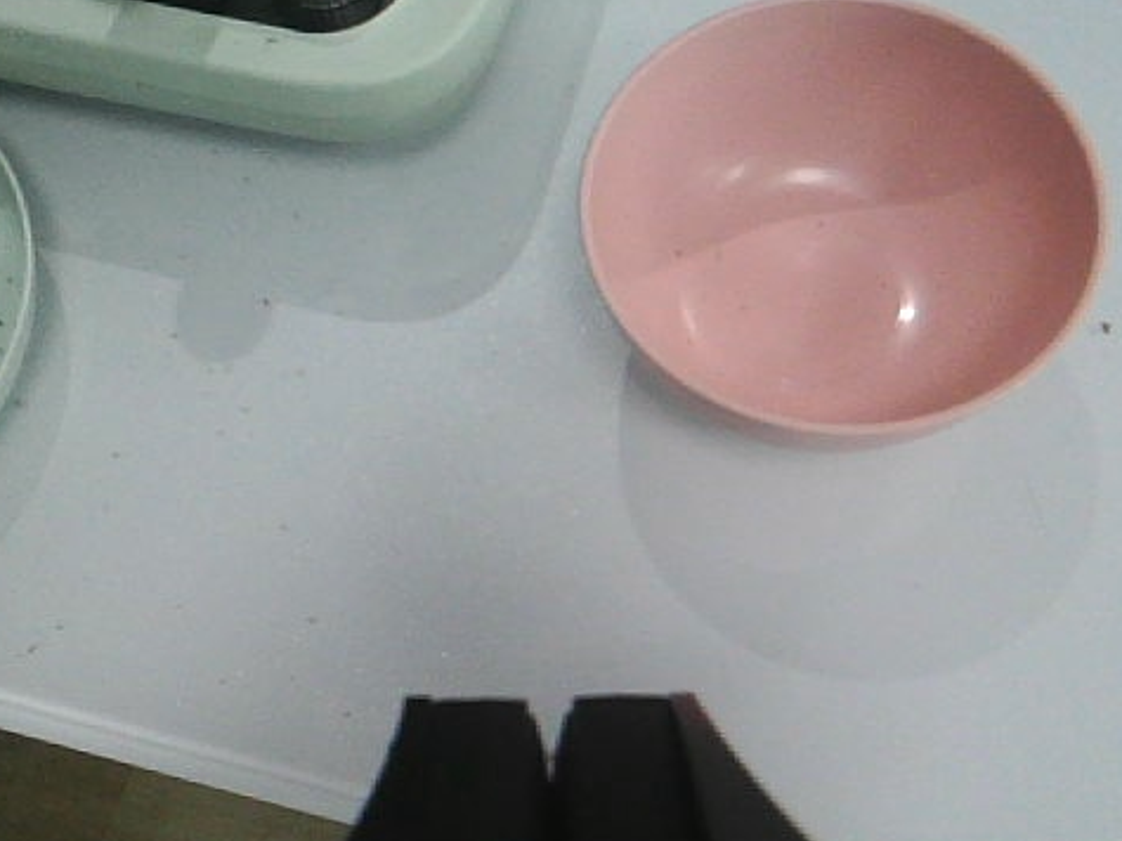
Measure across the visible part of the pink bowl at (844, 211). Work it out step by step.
Real size ≈ 13.1 cm
Opposite edges: (584, 213), (1097, 213)
Size in pixels = 1097 - 584 = 513 px
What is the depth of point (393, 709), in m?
0.323
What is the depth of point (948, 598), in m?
0.325
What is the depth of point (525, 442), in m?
0.351
